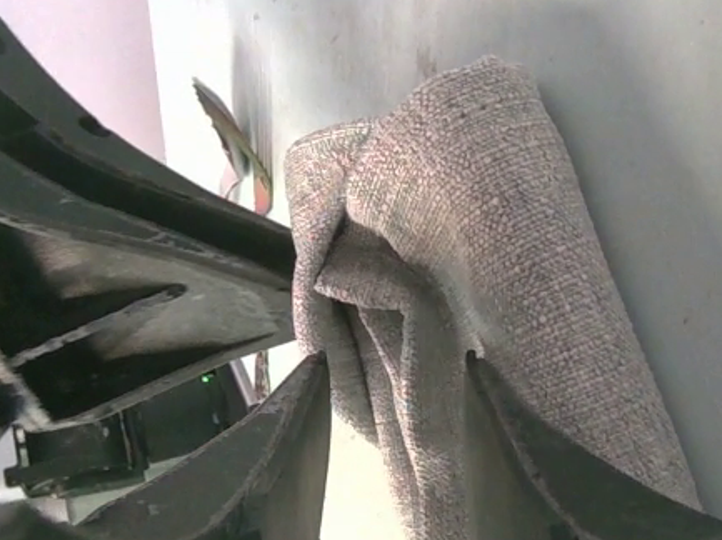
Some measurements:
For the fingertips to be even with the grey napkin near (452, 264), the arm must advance 0.6 centimetres.
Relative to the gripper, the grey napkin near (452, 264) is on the right.
